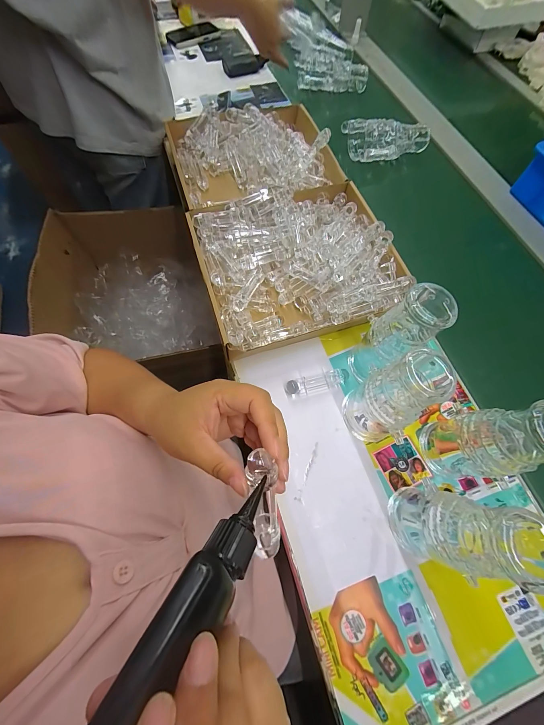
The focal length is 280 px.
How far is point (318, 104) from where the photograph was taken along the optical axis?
0.81m

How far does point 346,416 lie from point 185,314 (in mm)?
564

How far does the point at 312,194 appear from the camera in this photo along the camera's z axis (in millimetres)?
527

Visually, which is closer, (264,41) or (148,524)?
(148,524)

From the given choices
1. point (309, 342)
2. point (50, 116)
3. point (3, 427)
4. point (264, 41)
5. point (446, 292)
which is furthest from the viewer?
point (264, 41)

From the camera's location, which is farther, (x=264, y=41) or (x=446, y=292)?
(x=264, y=41)

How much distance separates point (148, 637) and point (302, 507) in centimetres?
28.4

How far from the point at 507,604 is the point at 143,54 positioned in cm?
104.1

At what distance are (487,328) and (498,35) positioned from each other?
1043 millimetres

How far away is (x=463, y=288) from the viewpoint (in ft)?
2.11

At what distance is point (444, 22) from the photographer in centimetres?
93.7

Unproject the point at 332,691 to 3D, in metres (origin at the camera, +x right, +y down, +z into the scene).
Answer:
(0.064, 0.353, 0.304)

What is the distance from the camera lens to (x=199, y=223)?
0.48 m

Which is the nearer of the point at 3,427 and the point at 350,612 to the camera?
the point at 3,427

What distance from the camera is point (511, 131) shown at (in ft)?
3.03

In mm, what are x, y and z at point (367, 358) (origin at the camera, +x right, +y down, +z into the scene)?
(146, -6, 433)

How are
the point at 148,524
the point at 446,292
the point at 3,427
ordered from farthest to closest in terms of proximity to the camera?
the point at 446,292 > the point at 148,524 > the point at 3,427

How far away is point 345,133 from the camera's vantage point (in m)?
0.67

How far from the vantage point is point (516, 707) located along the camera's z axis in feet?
0.99

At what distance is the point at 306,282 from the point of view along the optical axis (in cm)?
48.0

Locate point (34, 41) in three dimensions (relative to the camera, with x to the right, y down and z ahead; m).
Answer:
(-0.390, -0.526, 0.464)

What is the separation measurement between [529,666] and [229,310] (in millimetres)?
572

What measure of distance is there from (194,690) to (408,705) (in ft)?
1.16
